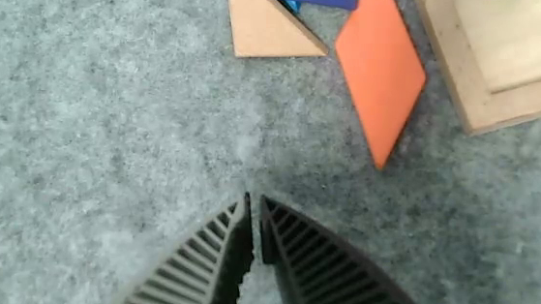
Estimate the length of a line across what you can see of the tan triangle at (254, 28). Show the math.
Actual span ≈ 2.2 cm
Endpoints: (234, 50), (279, 2)
Span in pixels = √((279 - 234)² + (50 - 2)²) = 66 px
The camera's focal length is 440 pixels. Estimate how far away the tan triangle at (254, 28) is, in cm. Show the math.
Depth = focal length · actual span / span in pixels = 440 · 2.2 / 66 = 14.7 cm
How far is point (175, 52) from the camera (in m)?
0.16
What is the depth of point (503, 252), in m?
0.13
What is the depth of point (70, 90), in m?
0.16
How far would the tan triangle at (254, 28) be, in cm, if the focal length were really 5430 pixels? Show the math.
Depth = focal length · actual span / span in pixels = 5430 · 2.2 / 66 = 181.0 cm
